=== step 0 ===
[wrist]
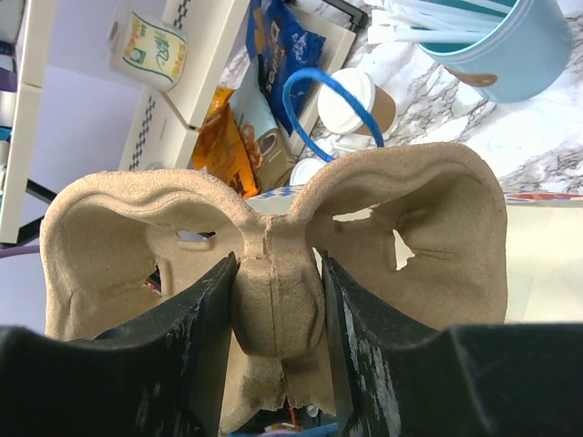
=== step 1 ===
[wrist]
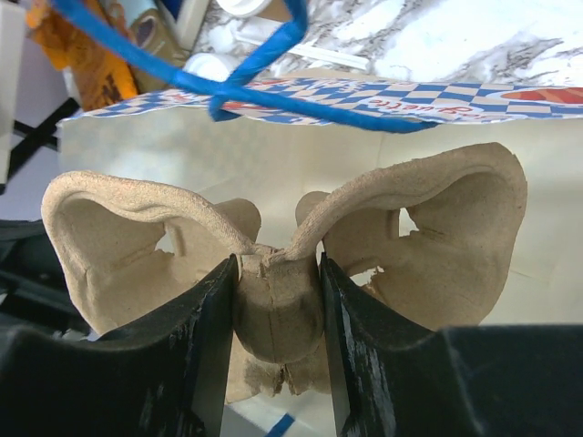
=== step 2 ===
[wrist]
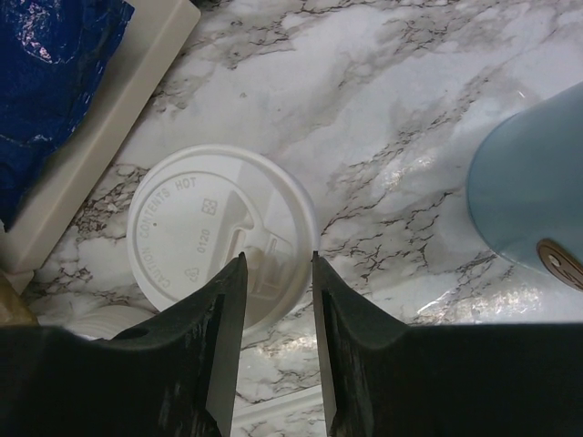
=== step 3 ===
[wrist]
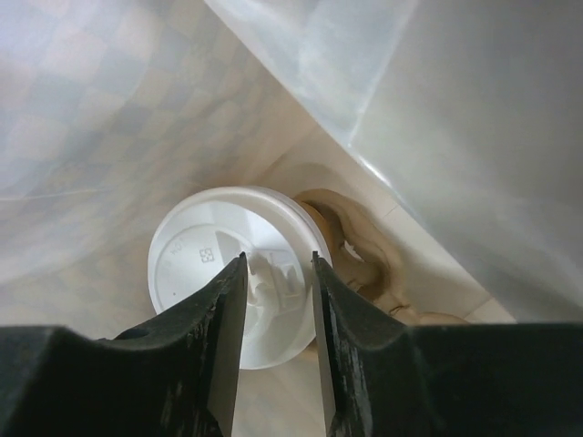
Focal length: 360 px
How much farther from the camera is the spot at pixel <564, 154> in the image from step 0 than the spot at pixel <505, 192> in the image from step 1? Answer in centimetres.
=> 24.0 centimeters.
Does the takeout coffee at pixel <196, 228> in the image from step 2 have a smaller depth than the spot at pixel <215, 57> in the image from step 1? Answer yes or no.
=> Yes.
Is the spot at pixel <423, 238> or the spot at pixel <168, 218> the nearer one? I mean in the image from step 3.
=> The spot at pixel <168, 218>.
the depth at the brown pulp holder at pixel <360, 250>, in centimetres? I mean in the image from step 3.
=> 24.0 centimeters.
